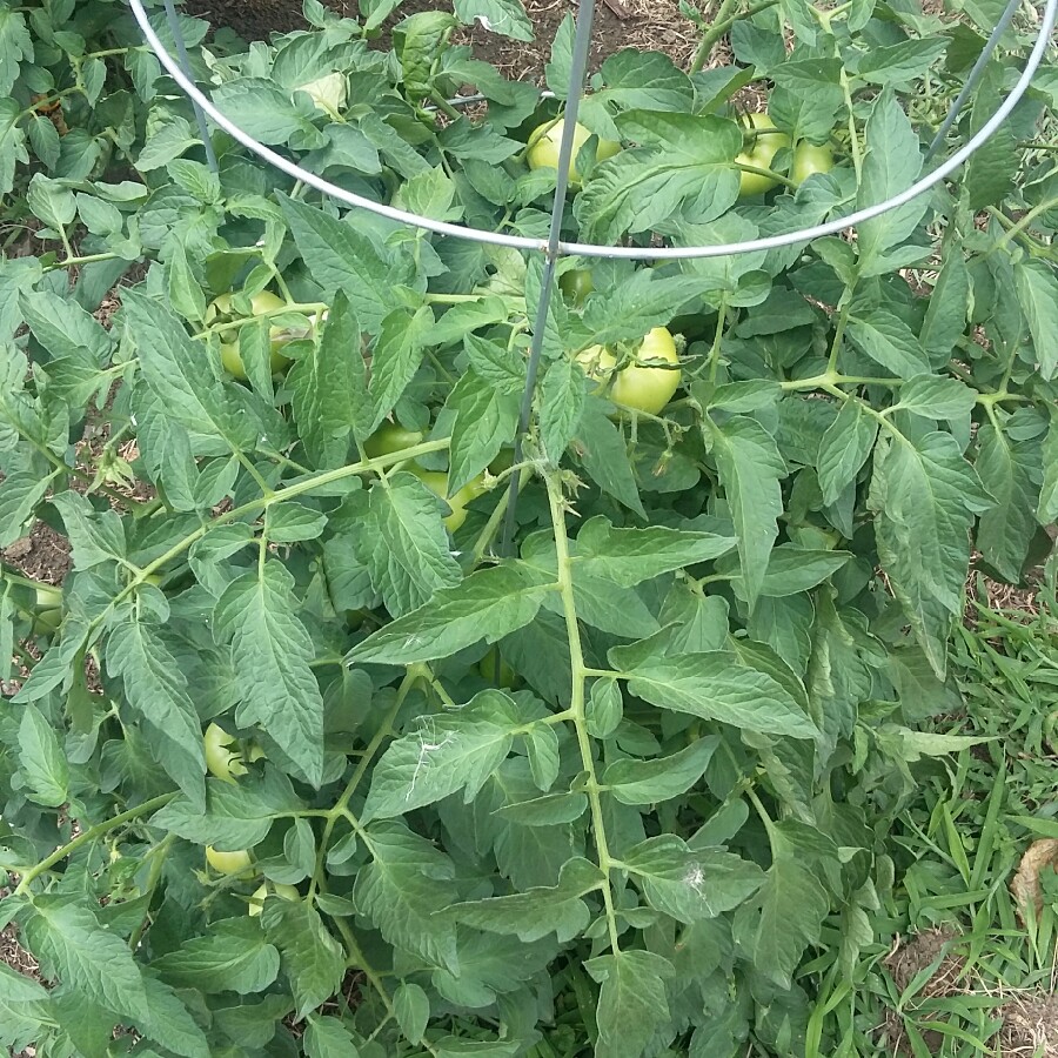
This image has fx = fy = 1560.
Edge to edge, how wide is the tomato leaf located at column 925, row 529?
0.067 m
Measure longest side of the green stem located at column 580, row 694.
0.250 m
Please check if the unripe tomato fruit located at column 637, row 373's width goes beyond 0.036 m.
Yes
